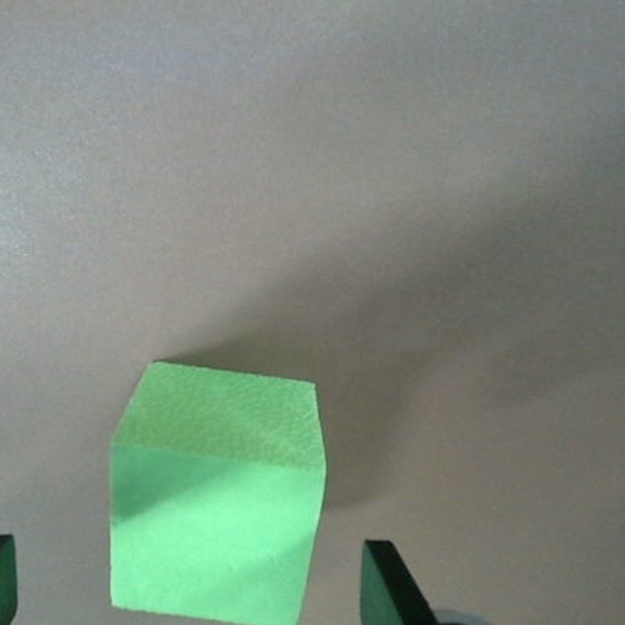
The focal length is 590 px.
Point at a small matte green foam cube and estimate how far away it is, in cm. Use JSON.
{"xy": [216, 451], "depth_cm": 16.1}
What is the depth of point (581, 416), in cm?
21.3
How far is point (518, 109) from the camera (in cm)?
17.8
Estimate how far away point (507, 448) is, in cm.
21.9
